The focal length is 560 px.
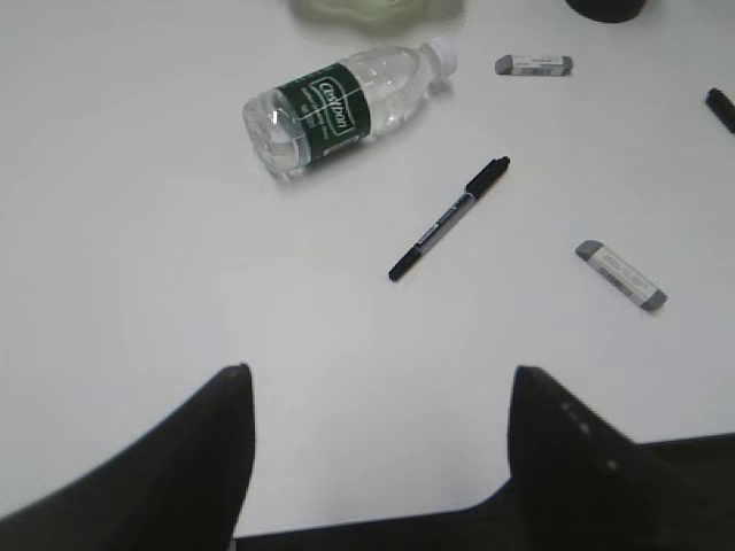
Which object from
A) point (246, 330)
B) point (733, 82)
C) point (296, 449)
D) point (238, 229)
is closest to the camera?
point (296, 449)

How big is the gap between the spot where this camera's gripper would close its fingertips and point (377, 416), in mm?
236

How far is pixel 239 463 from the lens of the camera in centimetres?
10.8

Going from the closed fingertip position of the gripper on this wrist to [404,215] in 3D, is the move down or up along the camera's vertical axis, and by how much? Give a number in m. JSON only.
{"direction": "up", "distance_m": 0.061}

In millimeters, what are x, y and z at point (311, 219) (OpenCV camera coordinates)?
(-41, -25, 414)

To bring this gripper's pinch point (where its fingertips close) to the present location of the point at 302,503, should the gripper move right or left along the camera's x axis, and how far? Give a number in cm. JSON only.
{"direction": "left", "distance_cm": 3.9}

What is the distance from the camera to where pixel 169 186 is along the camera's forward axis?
42.3 centimetres

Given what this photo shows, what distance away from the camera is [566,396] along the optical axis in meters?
0.10

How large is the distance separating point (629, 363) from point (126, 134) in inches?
15.81

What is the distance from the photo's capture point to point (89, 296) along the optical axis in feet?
1.24

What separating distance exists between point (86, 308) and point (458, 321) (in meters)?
0.25

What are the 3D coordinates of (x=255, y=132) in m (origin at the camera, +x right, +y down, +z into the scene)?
(-0.081, -0.088, 0.408)

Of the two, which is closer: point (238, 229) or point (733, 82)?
point (238, 229)

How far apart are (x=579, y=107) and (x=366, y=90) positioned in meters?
0.19

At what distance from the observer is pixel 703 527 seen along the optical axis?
0.07 meters

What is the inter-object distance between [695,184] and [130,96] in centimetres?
45.5

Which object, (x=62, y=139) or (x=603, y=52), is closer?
(x=62, y=139)

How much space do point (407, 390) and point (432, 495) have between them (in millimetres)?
61

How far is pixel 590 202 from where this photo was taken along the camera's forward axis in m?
0.43

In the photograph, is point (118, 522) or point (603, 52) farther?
point (603, 52)

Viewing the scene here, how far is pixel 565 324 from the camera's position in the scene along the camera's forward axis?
38.2 centimetres

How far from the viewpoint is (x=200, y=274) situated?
1.276 feet

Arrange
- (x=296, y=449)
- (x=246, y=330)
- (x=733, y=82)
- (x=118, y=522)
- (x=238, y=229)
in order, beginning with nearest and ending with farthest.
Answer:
(x=118, y=522), (x=296, y=449), (x=246, y=330), (x=238, y=229), (x=733, y=82)

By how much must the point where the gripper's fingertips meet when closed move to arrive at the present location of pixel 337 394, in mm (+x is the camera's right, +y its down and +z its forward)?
(-22, 56, 232)

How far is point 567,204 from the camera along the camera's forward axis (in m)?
0.43

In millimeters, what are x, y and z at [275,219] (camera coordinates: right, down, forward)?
(-68, -25, 412)

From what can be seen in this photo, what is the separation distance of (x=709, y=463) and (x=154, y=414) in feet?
1.10
